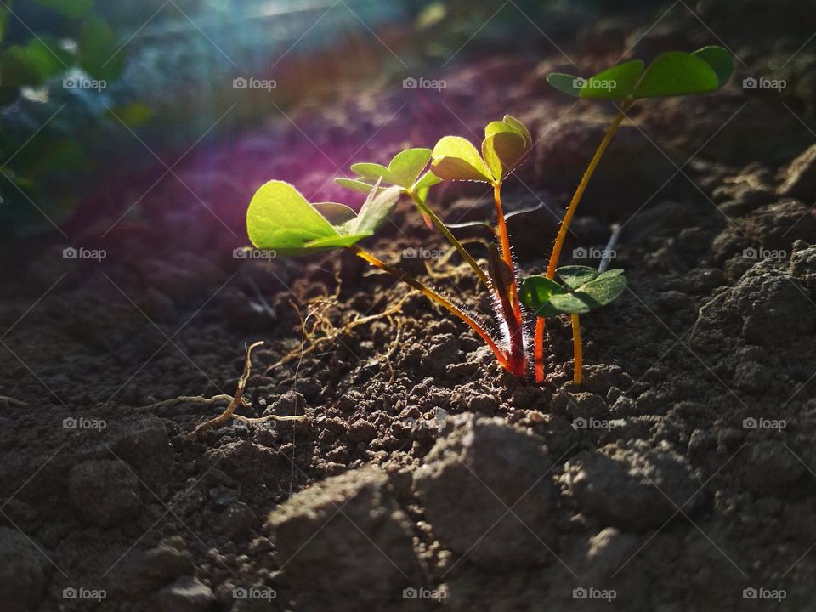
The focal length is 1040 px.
the plant stalk seen at [565, 228] max extent (cm): 5.1
the young sprout seen at [629, 92] length (cm): 5.8
the seedling plant long side (cm): 8.5
depth to the rock in soil seen at [490, 494] (cm): 16.1
the young sprout seen at [629, 92] compared to the exposed root seen at [329, 329], nearer: young sprout
the rock in soil seen at [490, 494] measured width (cm): 2.4
the orange stem seen at [434, 298] camera distance (cm): 18.3
